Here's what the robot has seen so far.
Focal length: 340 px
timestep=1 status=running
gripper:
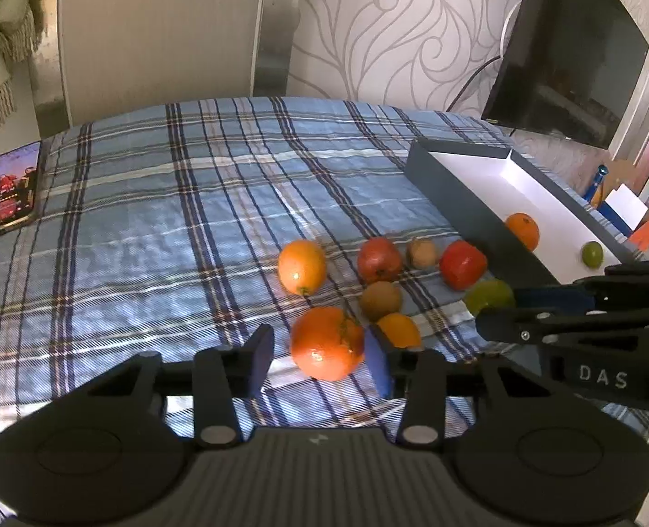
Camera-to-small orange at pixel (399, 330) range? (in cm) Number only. 17.3
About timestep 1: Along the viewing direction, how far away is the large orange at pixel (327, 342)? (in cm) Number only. 14.2
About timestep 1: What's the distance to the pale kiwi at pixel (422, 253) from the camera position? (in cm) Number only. 24.0
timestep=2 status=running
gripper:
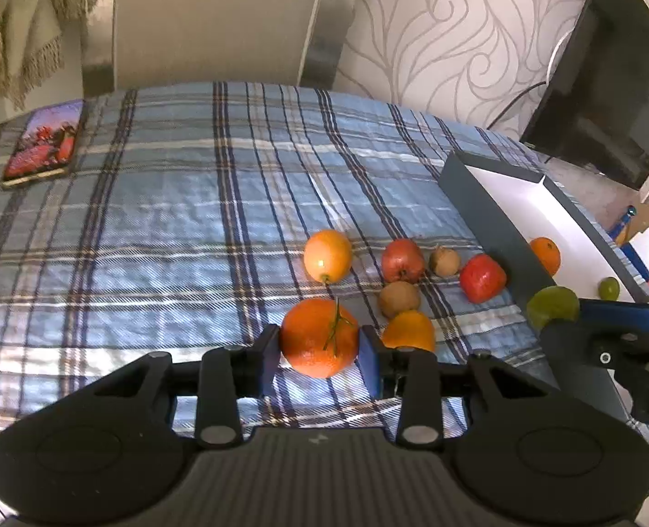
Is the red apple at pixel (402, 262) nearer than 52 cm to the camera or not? Yes.
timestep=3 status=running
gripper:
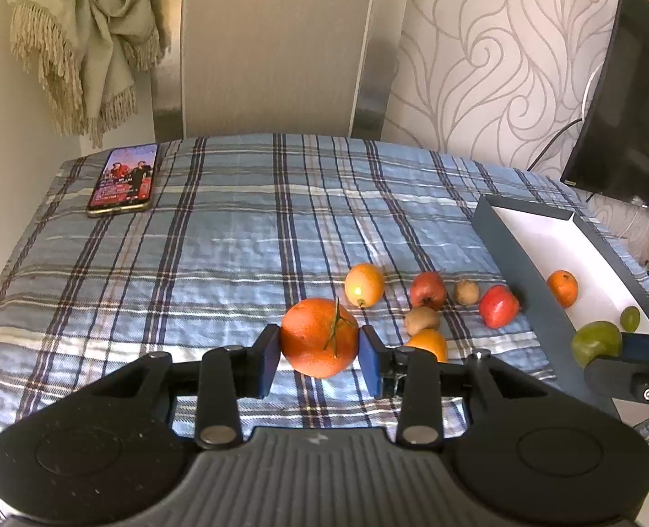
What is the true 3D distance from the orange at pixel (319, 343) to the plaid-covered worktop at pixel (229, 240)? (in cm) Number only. 19.3
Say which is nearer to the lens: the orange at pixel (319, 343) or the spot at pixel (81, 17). orange at pixel (319, 343)
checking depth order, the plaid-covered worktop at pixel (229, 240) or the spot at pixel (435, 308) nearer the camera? spot at pixel (435, 308)
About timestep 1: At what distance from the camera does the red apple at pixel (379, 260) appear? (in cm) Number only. 21.7
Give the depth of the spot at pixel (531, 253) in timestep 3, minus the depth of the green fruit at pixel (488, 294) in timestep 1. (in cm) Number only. 16.8
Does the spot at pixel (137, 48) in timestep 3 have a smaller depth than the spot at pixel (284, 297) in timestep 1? No.
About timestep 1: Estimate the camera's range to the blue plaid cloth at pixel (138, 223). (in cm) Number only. 23.2
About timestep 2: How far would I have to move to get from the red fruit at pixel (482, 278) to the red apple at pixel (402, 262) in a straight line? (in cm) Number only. 6.2
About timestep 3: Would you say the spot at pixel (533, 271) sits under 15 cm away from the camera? No.
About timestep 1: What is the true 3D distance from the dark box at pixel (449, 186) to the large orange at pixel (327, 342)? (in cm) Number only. 21.1
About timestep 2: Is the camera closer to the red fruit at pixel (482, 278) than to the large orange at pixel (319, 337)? No.
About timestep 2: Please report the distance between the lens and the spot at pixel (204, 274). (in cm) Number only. 20.0
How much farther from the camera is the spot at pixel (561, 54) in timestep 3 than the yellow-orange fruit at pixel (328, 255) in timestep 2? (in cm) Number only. 28.9
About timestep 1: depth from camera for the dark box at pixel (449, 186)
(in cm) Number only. 28.9
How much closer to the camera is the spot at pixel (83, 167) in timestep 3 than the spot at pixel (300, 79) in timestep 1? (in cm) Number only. 15.7
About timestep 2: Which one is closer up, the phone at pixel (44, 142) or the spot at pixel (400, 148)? phone at pixel (44, 142)
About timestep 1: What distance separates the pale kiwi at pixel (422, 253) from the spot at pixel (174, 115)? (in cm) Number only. 29.6
